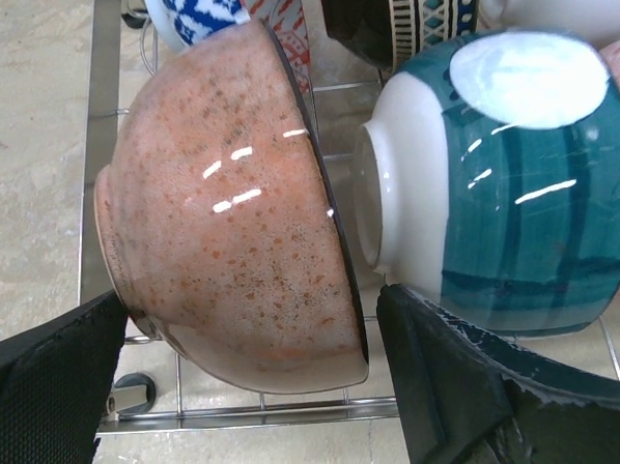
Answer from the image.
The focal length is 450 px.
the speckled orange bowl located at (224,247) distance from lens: 10.6 cm
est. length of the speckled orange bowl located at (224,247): 9.7 cm
